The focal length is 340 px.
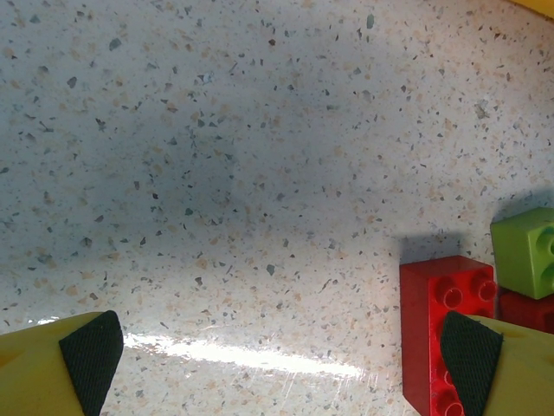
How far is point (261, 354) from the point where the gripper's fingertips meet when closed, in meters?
0.051

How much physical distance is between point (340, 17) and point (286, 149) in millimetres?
55

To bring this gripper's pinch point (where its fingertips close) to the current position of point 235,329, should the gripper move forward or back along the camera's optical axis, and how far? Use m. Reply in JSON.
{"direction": "forward", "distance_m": 0.039}

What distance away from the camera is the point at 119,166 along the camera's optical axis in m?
0.116

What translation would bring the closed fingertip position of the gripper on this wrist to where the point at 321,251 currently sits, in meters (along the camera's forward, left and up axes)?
(0.045, -0.017, 0.016)

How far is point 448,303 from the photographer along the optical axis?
13.1 cm

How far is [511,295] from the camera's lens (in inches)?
6.06

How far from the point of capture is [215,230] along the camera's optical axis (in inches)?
4.97

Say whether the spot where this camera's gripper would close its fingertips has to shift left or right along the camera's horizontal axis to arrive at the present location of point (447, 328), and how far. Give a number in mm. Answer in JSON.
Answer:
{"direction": "right", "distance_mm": 45}

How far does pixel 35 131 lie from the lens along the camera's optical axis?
10.9 cm

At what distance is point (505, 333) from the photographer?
0.247ft

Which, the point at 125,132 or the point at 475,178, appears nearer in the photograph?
the point at 125,132

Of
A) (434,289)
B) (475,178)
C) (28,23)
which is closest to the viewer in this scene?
(28,23)

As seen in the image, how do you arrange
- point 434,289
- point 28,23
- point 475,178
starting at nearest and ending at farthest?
point 28,23 → point 434,289 → point 475,178

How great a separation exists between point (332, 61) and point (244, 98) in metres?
0.038

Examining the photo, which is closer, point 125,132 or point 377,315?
point 125,132

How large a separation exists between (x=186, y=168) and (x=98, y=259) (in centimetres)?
4.4

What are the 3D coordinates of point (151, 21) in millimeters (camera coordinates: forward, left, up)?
(113, 42, 63)

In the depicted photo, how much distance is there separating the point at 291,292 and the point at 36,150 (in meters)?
0.103

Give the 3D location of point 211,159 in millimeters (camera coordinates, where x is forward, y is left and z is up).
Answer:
(123, 24, 18)

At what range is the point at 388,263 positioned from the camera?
14.6cm

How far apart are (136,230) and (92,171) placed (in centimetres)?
2.5

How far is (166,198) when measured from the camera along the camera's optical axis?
0.121 meters

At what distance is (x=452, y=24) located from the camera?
0.461ft

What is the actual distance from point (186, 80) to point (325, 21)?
0.188 ft

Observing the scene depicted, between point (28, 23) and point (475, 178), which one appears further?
point (475, 178)

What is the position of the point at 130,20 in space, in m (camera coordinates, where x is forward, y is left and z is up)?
(0.112, 0.049, 0.063)
